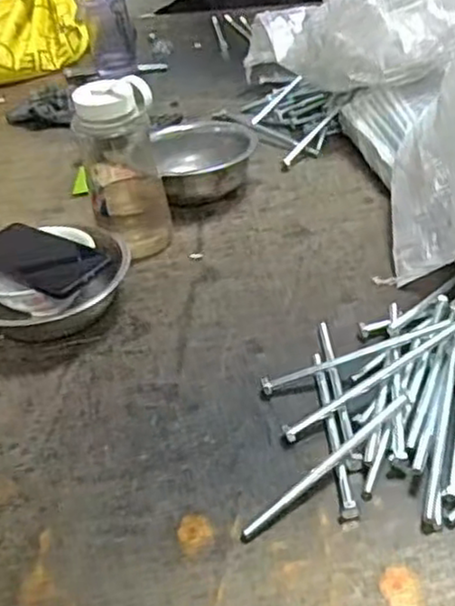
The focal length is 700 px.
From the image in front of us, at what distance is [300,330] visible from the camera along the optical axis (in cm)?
74.9

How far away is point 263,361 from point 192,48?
950mm

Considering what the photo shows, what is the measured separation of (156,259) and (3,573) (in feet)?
1.38

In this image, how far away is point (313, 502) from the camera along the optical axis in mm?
575

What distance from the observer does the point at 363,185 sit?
968 mm

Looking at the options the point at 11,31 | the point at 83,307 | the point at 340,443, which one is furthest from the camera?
the point at 11,31

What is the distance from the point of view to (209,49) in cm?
143.8

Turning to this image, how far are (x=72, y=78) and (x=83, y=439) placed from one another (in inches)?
35.98

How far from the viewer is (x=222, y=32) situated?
1.49m

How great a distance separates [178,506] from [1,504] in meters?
0.15

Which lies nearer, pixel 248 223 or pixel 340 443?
pixel 340 443

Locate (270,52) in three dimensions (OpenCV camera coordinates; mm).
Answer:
(74, -421, 1186)

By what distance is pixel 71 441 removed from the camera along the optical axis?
0.67 m

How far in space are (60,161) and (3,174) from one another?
0.09m

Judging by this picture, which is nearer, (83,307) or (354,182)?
(83,307)

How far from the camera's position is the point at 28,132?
46.64 inches

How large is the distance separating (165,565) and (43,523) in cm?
11.5

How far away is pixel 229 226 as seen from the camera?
3.008 feet

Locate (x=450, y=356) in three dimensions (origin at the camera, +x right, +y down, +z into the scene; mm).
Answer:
(215, 52, 659)

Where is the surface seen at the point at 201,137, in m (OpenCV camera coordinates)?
(-0.034, -0.230, 0.987)

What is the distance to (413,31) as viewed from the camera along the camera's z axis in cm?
92.6

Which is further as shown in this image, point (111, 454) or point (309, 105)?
point (309, 105)

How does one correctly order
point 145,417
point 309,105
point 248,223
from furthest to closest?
point 309,105 > point 248,223 > point 145,417
